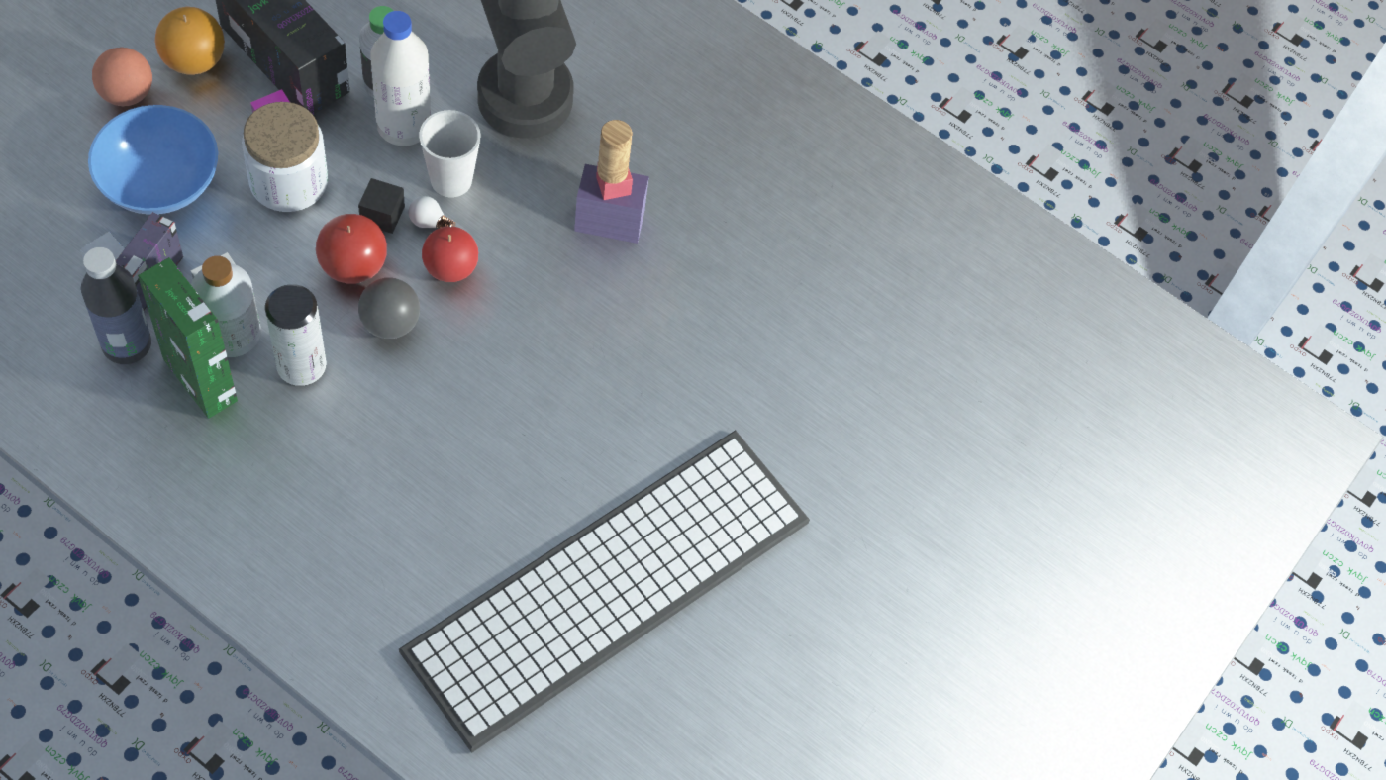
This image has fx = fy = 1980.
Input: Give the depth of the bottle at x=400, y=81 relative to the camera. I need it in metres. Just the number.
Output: 2.19
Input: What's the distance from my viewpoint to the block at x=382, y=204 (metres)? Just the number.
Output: 2.21
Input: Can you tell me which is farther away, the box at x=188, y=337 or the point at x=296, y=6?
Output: point at x=296, y=6
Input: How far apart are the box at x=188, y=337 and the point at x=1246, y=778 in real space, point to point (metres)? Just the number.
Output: 1.83
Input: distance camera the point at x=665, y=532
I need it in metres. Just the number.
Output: 2.08
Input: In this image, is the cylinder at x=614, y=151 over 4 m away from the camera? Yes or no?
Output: No
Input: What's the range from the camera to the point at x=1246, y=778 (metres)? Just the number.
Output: 3.02
